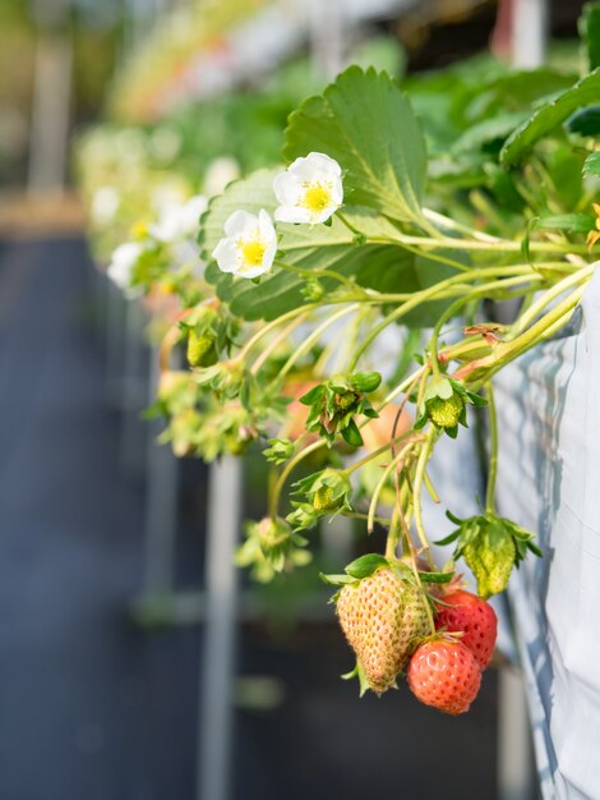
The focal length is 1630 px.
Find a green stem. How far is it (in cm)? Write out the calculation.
Pixel: (481, 244)
Opposite edges: (367, 239), (586, 249)
Size in pixels = √((586 - 367)² + (249 - 239)²) = 219 px
Physical size ≈ 8.3 cm
Distance from the camera = focal length · physical size / size in pixels = 1630 · 8.3 / 219 = 61.8 cm
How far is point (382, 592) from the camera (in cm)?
54.2
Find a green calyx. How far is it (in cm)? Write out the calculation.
Pixel: (490, 548)
Opposite edges: (447, 515), (517, 566)
Size in pixels = √((517 - 447)² + (566 - 515)²) = 87 px
Physical size ≈ 3.0 cm
Distance from the camera = focal length · physical size / size in pixels = 1630 · 3.0 / 87 = 56.2 cm
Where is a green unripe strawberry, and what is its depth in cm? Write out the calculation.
Pixel: (382, 624)
Opposite edges: (382, 569), (382, 692)
Size in pixels = 692 - 569 = 123 px
Physical size ≈ 4.1 cm
Distance from the camera = focal length · physical size / size in pixels = 1630 · 4.1 / 123 = 54.3 cm
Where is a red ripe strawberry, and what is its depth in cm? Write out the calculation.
Pixel: (470, 623)
Opposite edges: (450, 593), (490, 657)
Size in pixels = √((490 - 450)² + (657 - 593)²) = 75 px
Physical size ≈ 2.6 cm
Distance from the camera = focal length · physical size / size in pixels = 1630 · 2.6 / 75 = 56.5 cm
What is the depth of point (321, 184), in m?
0.570
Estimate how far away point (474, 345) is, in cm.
57.1
